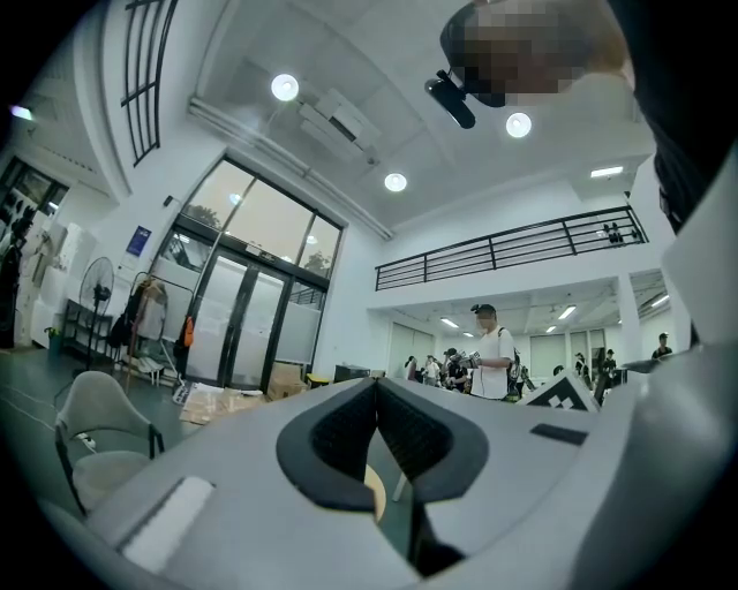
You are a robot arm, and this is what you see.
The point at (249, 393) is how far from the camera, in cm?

235.7 cm

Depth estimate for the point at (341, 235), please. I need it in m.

4.309 m

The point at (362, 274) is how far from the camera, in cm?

436.0 cm

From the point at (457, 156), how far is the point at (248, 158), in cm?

440.8 cm

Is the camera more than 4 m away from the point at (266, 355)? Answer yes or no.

no

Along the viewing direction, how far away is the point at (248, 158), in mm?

2514 mm

